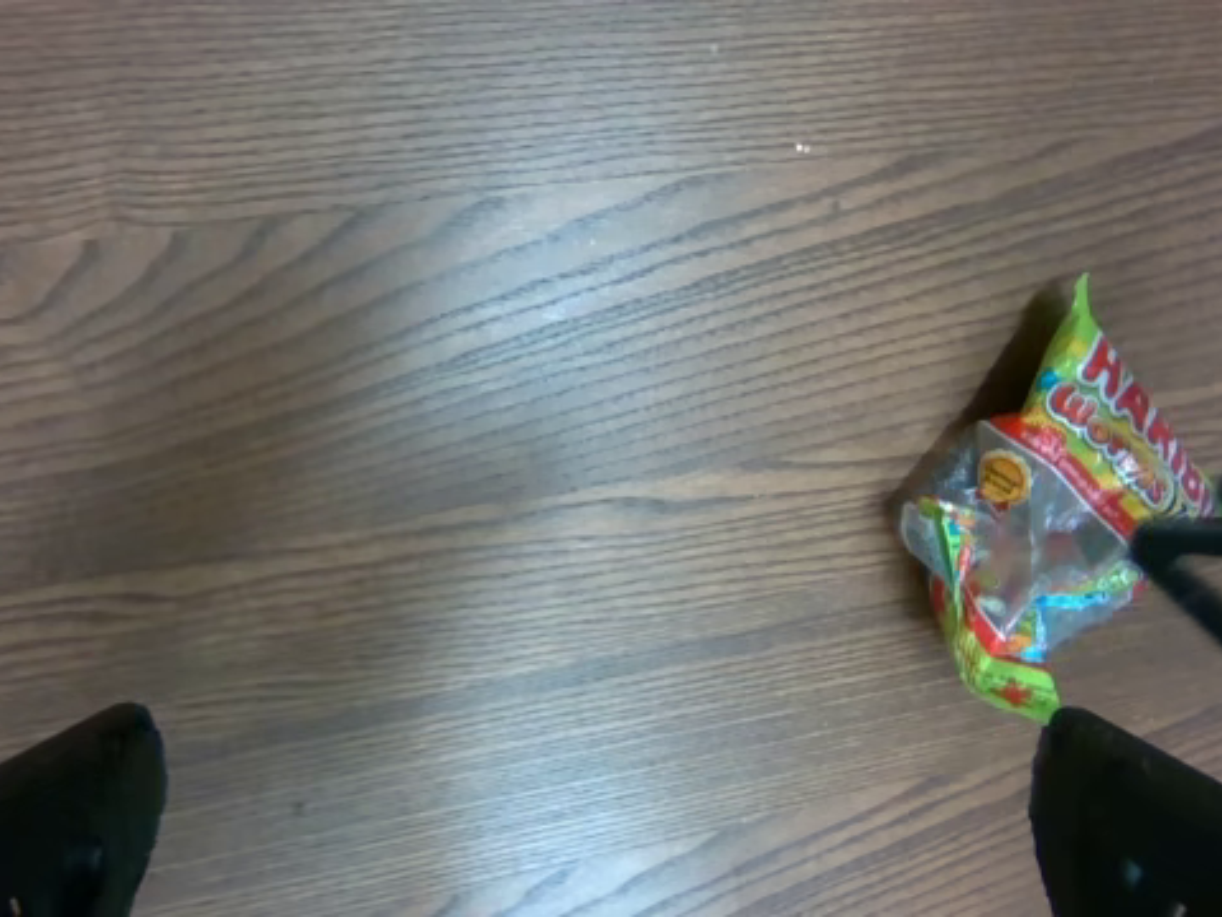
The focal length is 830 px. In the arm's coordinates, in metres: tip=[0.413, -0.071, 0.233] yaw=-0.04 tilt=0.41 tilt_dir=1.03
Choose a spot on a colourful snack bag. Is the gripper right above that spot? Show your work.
Colourful snack bag: at (1067, 469)
Spot straight below the gripper: (463, 485)
Error right in the picture: about 0.237 m
Error up in the picture: about 0.008 m
Picture right, in the arm's axes = (cos(yaw), sin(yaw)) = (cos(-0.04), sin(-0.04)) = (0.999, -0.040)
Picture up, in the arm's axes = (-sin(yaw), cos(yaw)) = (0.040, 0.999)
Move = error right * picture right + error up * picture up = 0.237 * (0.999, -0.040) + 0.008 * (0.040, 0.999) = (0.237, -0.001) m
Goal = tip + move = (0.413, -0.071) + (0.237, -0.001) = (0.650, -0.072) m
Distance to move = sqrt(0.237^2 + (-0.001)^2) = 0.237 m
Lined up (within 0.02 m)? 0.237 >= 0.02, so no
